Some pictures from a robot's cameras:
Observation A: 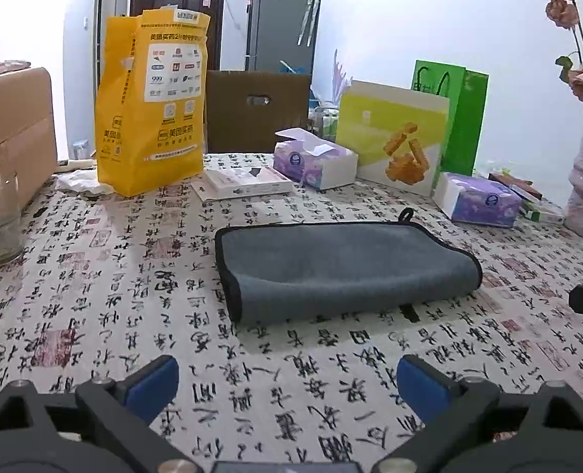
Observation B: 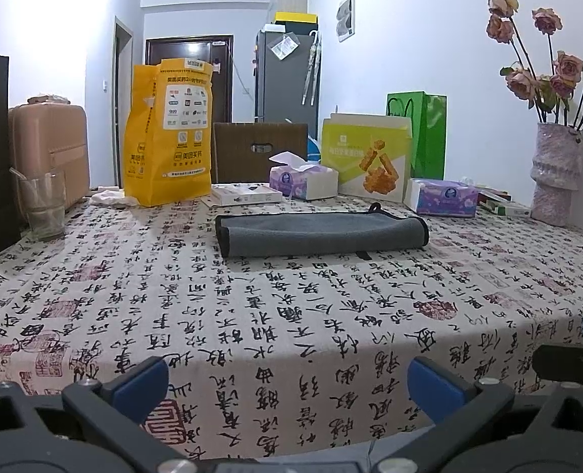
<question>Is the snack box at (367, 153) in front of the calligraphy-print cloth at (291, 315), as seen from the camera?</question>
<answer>no</answer>
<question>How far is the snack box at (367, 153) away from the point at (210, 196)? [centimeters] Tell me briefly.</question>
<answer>~36.5 cm</answer>
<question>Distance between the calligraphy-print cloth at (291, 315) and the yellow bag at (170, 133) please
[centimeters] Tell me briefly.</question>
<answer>Roughly 52.9 cm in a straight line.</answer>
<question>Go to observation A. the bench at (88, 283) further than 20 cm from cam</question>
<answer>yes</answer>
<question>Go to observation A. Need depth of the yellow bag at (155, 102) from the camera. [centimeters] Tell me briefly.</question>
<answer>Approximately 53.2 cm.</answer>
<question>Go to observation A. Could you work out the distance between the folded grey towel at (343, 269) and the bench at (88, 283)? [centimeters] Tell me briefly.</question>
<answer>It's about 28.2 cm.</answer>
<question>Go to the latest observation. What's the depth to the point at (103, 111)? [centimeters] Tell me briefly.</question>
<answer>The point at (103, 111) sits about 307.3 cm away.</answer>
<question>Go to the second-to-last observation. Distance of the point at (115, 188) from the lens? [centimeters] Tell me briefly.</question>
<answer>The camera is 59.2 cm from the point at (115, 188).</answer>
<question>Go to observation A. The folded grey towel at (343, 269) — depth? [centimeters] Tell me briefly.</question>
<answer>I'd say 40.5 cm.</answer>
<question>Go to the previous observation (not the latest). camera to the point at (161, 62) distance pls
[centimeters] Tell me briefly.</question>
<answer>Somewhere near 50.8 cm.</answer>
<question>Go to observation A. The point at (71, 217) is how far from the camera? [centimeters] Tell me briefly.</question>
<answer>That's 51.0 cm.</answer>
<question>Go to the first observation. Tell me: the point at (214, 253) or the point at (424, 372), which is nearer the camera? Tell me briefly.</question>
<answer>It looks like the point at (424, 372) is nearer.</answer>
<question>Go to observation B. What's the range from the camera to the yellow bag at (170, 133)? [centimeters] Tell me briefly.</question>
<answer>I'd say 71.4 cm.</answer>
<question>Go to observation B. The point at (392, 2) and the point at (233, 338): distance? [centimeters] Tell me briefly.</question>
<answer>The distance is about 202.3 cm.</answer>
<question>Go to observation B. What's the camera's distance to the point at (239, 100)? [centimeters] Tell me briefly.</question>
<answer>482.1 cm.</answer>
